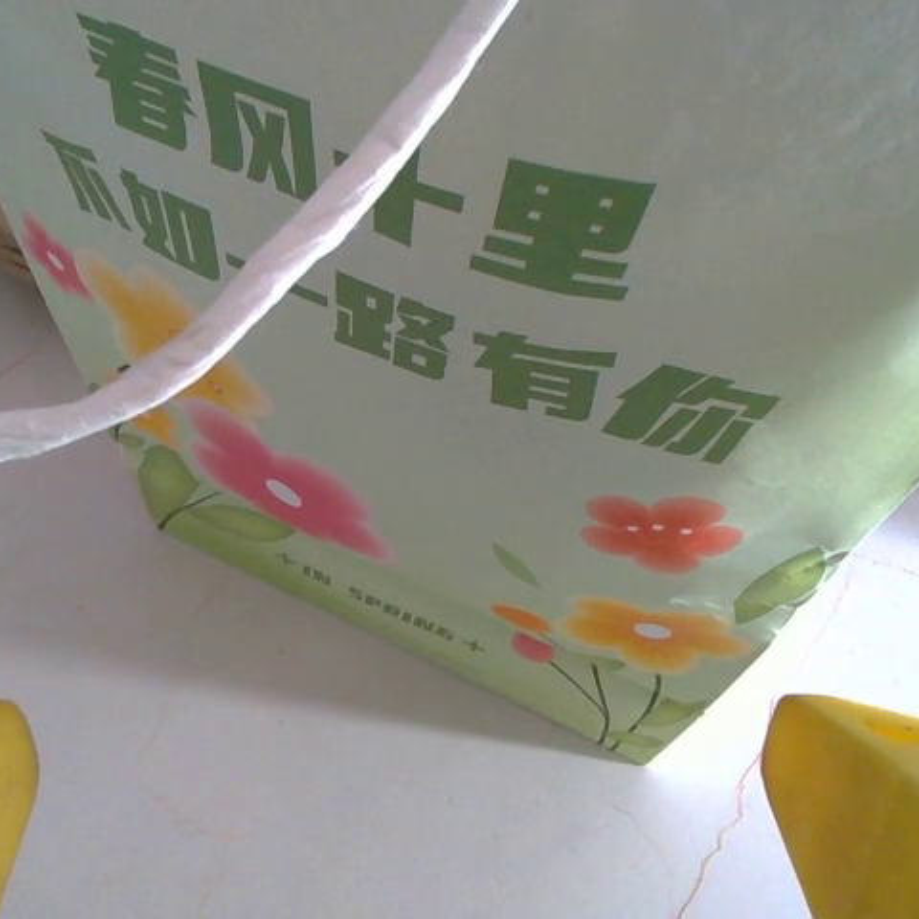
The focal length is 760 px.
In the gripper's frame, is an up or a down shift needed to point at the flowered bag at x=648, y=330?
Move up.
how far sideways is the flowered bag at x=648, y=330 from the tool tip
Approximately 1.5 in to the right.
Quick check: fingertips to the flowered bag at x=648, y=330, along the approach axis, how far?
1.7 in more.
